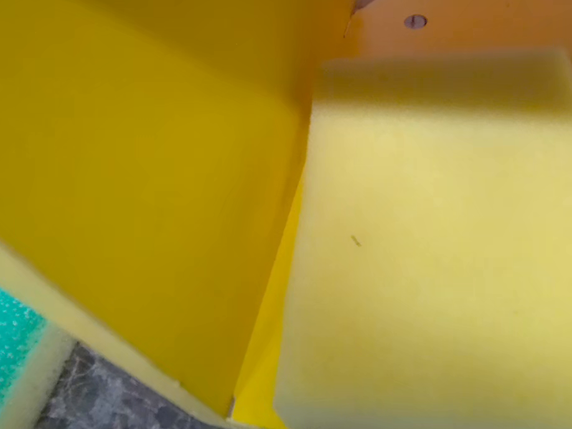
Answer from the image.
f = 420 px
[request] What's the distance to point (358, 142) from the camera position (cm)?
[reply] 12.1 cm
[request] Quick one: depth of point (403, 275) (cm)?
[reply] 9.9 cm
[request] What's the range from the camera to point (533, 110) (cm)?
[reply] 11.7 cm
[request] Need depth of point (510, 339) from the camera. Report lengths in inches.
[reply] 3.6 in
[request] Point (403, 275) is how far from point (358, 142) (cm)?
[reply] 4.0 cm
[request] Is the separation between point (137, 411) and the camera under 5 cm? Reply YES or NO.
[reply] NO
